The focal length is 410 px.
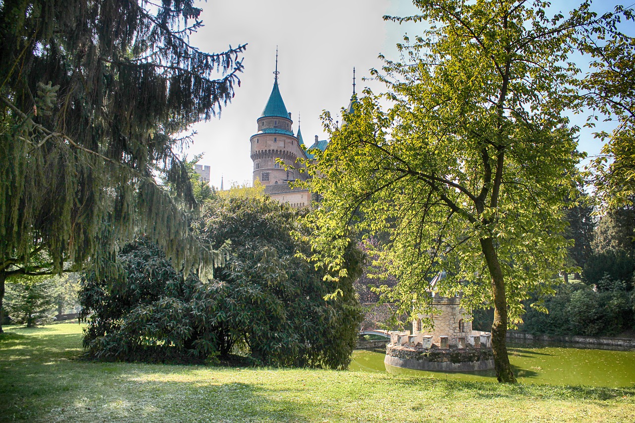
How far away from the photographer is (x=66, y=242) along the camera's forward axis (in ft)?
15.8

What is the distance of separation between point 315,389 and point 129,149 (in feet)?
15.2

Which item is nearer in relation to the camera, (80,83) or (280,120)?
(80,83)

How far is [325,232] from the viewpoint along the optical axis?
8.97 m

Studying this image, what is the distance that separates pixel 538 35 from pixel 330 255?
628 centimetres

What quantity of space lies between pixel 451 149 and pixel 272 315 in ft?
20.9

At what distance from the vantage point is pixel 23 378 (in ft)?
22.4

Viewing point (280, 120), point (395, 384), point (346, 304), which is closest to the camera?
point (395, 384)

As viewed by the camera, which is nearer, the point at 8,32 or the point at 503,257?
the point at 8,32

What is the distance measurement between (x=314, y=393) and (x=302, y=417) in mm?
1481

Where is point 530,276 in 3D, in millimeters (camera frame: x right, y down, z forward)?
(4346, 1336, 8359)

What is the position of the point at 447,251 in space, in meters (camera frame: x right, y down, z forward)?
(3.22, 0.98, 10.16)

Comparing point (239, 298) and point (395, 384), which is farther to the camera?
point (239, 298)

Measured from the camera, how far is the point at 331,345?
39.0ft

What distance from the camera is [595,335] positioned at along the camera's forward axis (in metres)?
27.0

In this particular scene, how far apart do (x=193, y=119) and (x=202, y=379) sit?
15.5 ft

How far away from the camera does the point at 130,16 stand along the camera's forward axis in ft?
17.0

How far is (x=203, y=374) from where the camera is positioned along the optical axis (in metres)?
8.25

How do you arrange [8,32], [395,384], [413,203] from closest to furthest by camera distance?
1. [8,32]
2. [395,384]
3. [413,203]

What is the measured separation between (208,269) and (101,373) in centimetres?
328

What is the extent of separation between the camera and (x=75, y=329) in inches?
888

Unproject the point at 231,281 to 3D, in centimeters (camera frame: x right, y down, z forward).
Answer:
(-244, 200, 1162)

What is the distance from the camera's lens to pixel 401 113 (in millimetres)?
8758
